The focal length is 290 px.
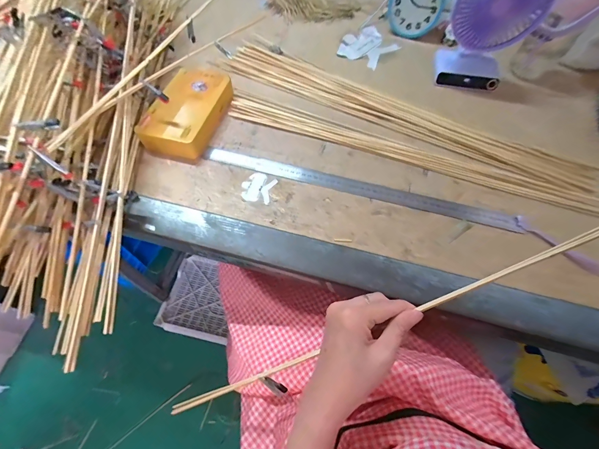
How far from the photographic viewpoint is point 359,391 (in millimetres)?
246

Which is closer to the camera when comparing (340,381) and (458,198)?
(340,381)

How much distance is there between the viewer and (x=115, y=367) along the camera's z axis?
90.9 cm

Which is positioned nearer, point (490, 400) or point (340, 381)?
point (340, 381)

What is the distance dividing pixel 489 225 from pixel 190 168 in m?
0.484

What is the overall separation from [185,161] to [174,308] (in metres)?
0.626

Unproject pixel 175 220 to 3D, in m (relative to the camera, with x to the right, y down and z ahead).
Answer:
(-0.185, -0.005, 0.433)

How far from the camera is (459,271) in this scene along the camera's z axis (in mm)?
411

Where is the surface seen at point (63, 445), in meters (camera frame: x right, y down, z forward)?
(-0.670, 0.627, 0.824)

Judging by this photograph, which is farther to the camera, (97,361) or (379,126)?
(97,361)

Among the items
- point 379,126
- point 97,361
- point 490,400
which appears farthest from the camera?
point 97,361

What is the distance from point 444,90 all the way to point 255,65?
40.9 cm

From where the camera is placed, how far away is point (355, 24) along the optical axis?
69.1 cm

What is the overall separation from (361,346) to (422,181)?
332 mm

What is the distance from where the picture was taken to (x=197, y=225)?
1.408 ft

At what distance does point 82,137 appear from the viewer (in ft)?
1.354

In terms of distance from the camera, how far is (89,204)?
40.9 centimetres

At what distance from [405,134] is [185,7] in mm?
677

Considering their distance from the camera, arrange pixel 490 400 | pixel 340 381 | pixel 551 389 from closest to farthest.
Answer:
pixel 340 381 → pixel 490 400 → pixel 551 389

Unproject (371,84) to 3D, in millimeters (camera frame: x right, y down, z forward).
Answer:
(155, -303, 628)

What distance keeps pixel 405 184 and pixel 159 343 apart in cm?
90.7

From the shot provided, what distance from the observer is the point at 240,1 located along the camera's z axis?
0.749 m

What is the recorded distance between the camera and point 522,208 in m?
0.464
